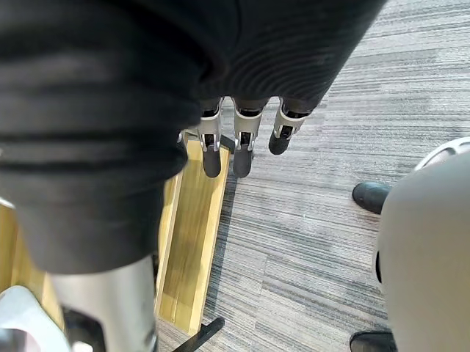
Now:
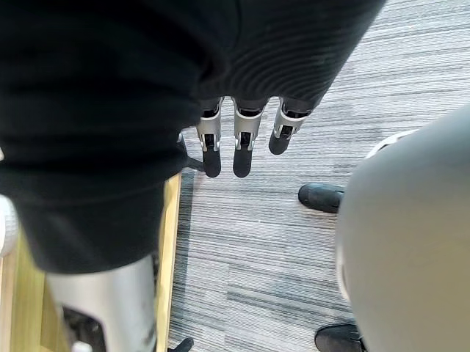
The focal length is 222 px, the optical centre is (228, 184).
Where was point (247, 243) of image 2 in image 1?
[288, 236]
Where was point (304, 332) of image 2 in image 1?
[339, 333]
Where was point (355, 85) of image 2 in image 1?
[435, 77]
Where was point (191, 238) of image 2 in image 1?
[231, 224]
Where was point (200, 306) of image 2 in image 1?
[234, 290]
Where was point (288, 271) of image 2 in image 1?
[329, 270]
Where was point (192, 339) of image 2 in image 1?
[223, 319]
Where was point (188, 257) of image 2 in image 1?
[226, 241]
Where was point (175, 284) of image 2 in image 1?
[212, 265]
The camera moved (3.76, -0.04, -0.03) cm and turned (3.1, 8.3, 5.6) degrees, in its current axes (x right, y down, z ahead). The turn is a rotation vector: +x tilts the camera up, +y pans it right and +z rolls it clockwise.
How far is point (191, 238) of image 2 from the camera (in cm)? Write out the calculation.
Match in image 1: (231, 224)
Lens distortion: small
With the camera's turn undone = (231, 224) rotated by (-3.1, -8.3, -5.6) degrees = (203, 238)
Shift in x = 203 − 191 = 12 px
Pixels from centre = 203 − 228 = -25 px
Depth = (focal length × move right − pixels from centre × move ahead) ÷ shift = (222 × 3.76 − (-25) × (-0.03)) ÷ 12 = (834.72 − 0.75) ÷ 12 = 833.97 ÷ 12 = 69.5 cm
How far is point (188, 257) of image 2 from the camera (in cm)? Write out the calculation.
Match in image 1: (226, 241)
Lens distortion: small
With the camera's turn undone = (226, 241) rotated by (-3.1, -8.3, -5.6) degrees = (200, 256)
Shift in x = 200 − 188 = 12 px
Pixels from centre = 200 − 228 = -28 px
Depth = (focal length × move right − pixels from centre × move ahead) ÷ shift = (222 × 3.76 − (-28) × (-0.03)) ÷ 12 = (834.72 − 0.84) ÷ 12 = 833.88 ÷ 12 = 69.5 cm
